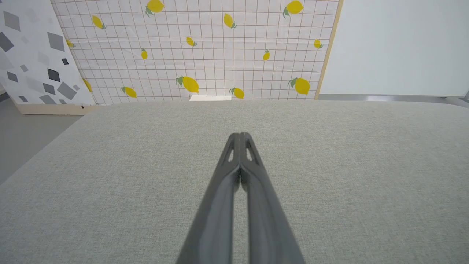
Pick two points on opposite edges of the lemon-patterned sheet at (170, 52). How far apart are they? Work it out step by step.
True size ≈ 125.0 cm
Opposite edges: (71, 52), (325, 52)
Size in the image = 325 - 71 = 254 px
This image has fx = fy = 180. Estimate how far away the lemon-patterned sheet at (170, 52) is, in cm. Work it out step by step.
Distance = focal length · true size / size in the image = 180 · 125.0 / 254 = 88.6 cm
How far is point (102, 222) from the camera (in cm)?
20.5
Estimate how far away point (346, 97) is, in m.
1.158
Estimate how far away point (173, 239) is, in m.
0.190
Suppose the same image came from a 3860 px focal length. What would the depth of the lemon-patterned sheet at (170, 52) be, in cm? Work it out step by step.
Distance = focal length · true size / size in the image = 3860 · 125.0 / 254 = 1899.6 cm
